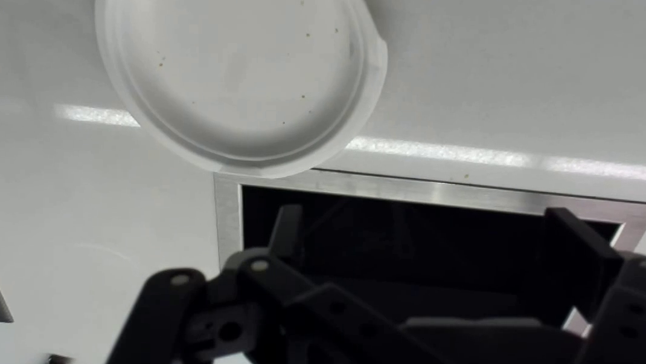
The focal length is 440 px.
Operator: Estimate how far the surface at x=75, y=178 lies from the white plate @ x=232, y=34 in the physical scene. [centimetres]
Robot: 15.3
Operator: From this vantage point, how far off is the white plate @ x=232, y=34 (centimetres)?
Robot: 23.9
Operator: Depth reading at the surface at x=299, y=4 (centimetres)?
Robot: 22.6
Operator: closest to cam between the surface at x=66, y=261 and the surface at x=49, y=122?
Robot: surface at x=49, y=122
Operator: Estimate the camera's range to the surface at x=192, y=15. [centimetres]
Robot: 23.6
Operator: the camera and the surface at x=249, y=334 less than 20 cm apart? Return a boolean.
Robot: true
